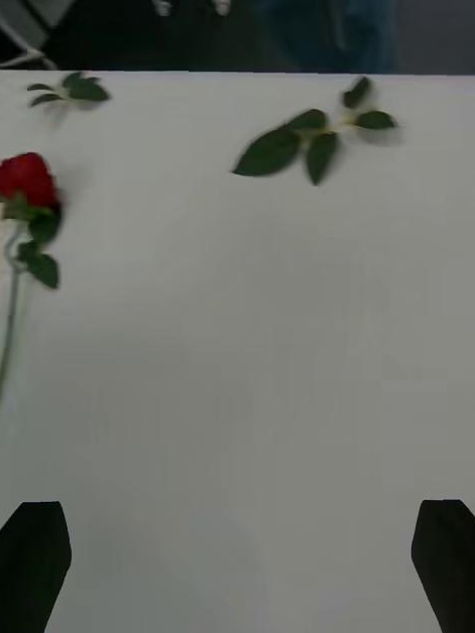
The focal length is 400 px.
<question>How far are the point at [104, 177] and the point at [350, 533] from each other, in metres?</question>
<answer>0.47 m</answer>
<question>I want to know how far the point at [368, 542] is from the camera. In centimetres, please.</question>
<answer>25 cm</answer>
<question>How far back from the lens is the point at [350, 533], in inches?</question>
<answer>10 in</answer>
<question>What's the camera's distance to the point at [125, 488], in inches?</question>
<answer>13 in</answer>
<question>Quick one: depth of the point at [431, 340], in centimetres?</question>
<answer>28 cm</answer>
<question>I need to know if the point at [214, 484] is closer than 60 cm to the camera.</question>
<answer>yes</answer>
